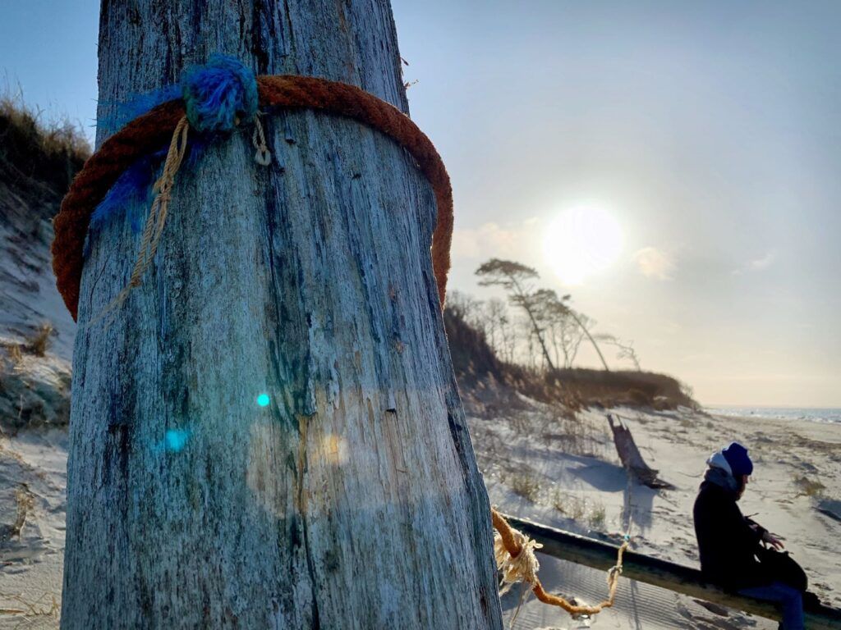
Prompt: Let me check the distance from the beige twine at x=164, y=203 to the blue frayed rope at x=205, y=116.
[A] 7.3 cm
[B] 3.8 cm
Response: [A] 7.3 cm

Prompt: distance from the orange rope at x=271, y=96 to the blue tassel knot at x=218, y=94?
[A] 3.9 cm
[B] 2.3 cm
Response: [A] 3.9 cm

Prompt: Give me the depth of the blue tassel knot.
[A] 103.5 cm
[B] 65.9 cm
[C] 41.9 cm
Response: [C] 41.9 cm

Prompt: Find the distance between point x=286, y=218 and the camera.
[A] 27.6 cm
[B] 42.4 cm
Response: [B] 42.4 cm

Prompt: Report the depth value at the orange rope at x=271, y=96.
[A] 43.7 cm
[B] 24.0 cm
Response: [A] 43.7 cm

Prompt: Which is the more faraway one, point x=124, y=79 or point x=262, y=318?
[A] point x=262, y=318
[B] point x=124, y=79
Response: [B] point x=124, y=79

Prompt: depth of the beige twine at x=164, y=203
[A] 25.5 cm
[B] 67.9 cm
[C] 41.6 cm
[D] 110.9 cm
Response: [C] 41.6 cm

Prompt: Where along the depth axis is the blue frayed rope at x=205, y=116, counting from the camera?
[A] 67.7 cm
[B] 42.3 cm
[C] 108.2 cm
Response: [B] 42.3 cm

